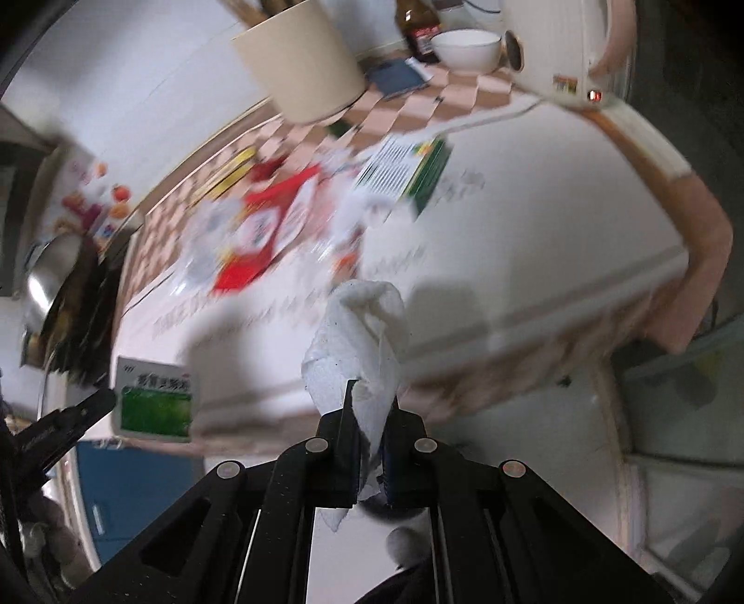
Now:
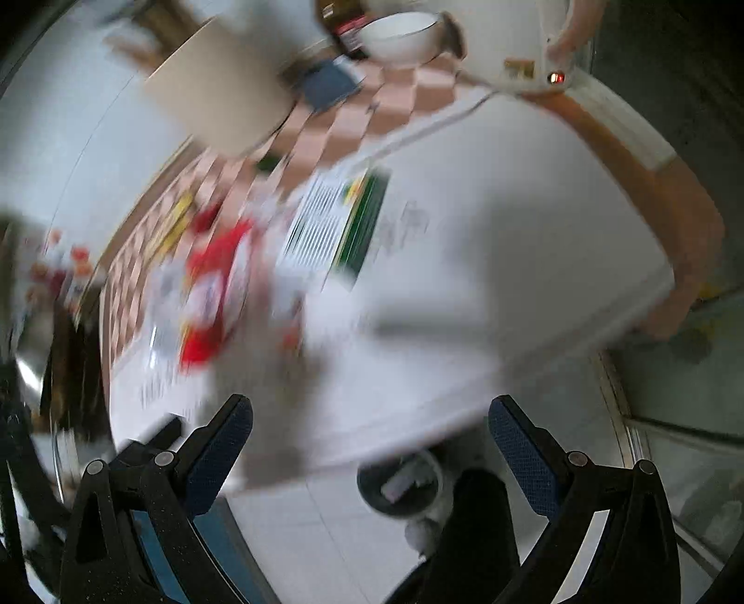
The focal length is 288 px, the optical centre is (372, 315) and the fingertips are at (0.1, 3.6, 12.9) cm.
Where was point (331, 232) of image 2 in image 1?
[402, 173]
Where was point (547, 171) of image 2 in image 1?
[584, 162]
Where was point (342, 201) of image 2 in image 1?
[413, 155]
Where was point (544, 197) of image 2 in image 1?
[581, 179]
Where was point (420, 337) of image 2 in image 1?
[470, 271]
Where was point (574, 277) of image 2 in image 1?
[603, 237]
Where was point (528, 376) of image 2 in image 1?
[556, 313]
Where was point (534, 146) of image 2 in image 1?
[574, 142]
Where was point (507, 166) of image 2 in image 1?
[552, 154]
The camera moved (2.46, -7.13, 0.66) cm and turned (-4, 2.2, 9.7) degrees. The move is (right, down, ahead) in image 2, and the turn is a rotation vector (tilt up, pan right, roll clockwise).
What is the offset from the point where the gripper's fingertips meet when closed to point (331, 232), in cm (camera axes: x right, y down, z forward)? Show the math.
Match in image 1: (402, 173)
Lens distortion: too large to triangulate
Estimated depth ≈ 22.7 cm
Right of the camera ≈ -3.4 cm
Down from the camera ≈ -6.9 cm
Offset = (right, down, depth) − fingertips = (-3.4, -6.9, 22.7) − (0.1, 3.6, 12.9) = (-3.5, -10.5, 9.8) cm
Would closing now pinch that exact spot? no
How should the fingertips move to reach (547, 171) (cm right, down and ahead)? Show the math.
Match in image 1: (584, 162)
Lens distortion: too large to triangulate
Estimated depth ≈ 16.8 cm
Right of the camera ≈ 13.2 cm
Down from the camera ≈ -11.0 cm
Offset = (right, down, depth) − fingertips = (13.2, -11.0, 16.8) − (0.1, 3.6, 12.9) = (13.1, -14.6, 3.9) cm
Would closing now pinch that exact spot? no
